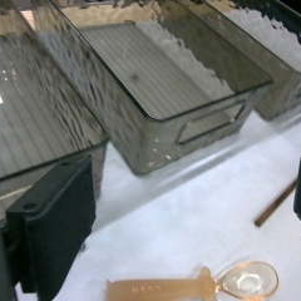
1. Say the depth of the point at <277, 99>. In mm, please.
318 mm.
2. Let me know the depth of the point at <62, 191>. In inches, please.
3.0 in.
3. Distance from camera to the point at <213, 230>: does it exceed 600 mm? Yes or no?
No.
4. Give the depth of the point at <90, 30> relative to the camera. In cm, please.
39.1 cm.
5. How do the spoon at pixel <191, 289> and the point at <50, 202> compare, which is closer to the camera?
The point at <50, 202>.
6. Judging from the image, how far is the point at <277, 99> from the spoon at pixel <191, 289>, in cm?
23.8 cm.
